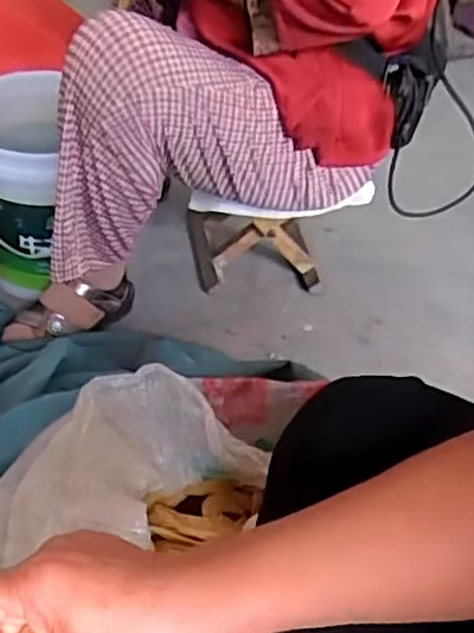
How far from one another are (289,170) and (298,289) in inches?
12.18

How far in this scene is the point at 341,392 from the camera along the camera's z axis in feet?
1.435

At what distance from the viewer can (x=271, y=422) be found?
0.663 metres

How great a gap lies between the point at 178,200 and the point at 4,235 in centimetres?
42.4

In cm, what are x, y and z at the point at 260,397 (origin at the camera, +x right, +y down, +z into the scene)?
(2.0, 8.0, 66.4)

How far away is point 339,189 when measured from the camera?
1.008 metres

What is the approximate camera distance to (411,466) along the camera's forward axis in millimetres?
346

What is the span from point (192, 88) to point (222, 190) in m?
0.183

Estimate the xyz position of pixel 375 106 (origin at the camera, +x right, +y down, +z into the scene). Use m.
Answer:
(0.167, -0.259, 0.964)

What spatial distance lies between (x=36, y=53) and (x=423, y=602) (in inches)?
56.31

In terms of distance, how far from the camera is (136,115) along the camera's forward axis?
2.453 ft

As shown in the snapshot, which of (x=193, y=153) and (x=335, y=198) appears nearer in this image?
(x=193, y=153)

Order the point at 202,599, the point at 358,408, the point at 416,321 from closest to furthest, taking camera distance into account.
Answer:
the point at 202,599, the point at 358,408, the point at 416,321

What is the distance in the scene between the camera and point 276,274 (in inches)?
48.96

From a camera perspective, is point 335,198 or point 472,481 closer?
point 472,481

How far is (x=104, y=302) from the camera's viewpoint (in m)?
1.030

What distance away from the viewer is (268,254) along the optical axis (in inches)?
49.93

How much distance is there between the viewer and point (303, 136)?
2.963 feet

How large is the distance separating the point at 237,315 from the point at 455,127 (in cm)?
57.6

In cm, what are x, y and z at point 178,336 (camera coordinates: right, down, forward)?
(-9.7, 3.5, 109.5)

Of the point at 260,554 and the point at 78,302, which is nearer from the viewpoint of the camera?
the point at 260,554

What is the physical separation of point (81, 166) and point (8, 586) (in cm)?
59.4

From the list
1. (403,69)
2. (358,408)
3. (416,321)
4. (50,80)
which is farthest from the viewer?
(416,321)
